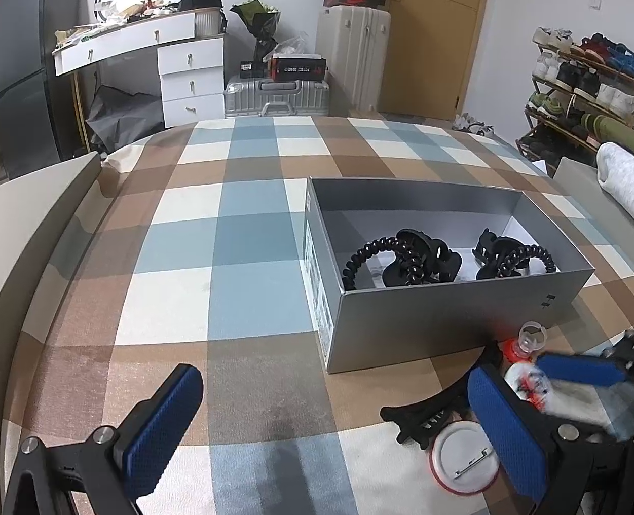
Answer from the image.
[request] Guess how far the spot at (502, 496) is from the lens. I need it in inches. Roughly is fine.
[reply] Approximately 4 in.
[request] Okay, the spot at (404, 261) versus the spot at (334, 87): which one's closer to the camera?
[reply] The spot at (404, 261).
[request] is the spot at (501, 294) nearer to camera compared to the spot at (500, 449)
Write 1 for yes and 0 for no.
[reply] 0
[request] Tell me how far it is between the spot at (500, 449) and the spot at (501, 294). I need it in inches. Roughly is fine.
[reply] Approximately 4 in.
[request] What's the distance from my viewpoint to the spot at (315, 384), in inches? Roughly is fine.
[reply] Approximately 6 in.
